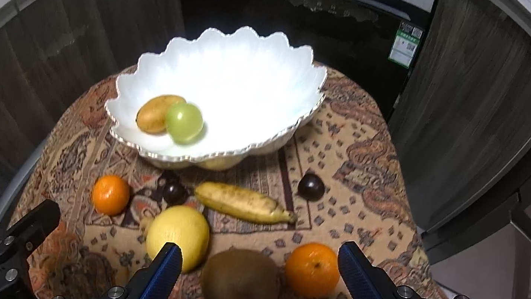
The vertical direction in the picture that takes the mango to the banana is down.
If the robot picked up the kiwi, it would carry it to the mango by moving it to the left in the frame.
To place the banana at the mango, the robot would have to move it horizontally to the left in the image.
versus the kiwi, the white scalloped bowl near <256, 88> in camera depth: farther
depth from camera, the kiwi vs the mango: closer
